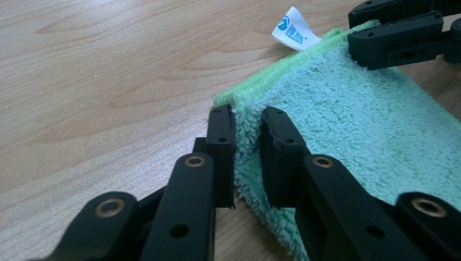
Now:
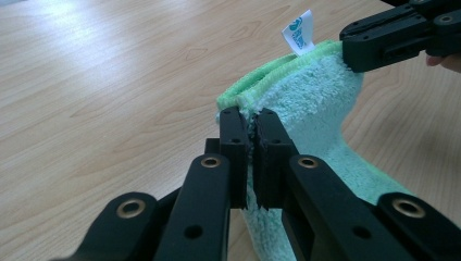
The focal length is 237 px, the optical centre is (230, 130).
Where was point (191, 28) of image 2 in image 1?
out of view
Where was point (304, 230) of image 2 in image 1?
on the gripper
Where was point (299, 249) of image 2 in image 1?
on the gripper
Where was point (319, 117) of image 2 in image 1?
moved
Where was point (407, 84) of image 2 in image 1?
out of view
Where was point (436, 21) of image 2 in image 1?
moved
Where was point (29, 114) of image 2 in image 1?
out of view
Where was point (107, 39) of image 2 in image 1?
out of view
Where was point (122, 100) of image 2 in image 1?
[130, 18]
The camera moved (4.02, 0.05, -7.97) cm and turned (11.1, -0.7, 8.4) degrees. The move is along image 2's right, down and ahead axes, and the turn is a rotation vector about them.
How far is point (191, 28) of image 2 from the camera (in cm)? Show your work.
Same point in image 1: out of view, so can't triangulate
Depth by eye ≈ 29.7 cm
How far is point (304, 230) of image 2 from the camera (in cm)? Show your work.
Same point in image 1: it moves with the camera, so can't triangulate
Depth by eye ≈ 6.9 cm
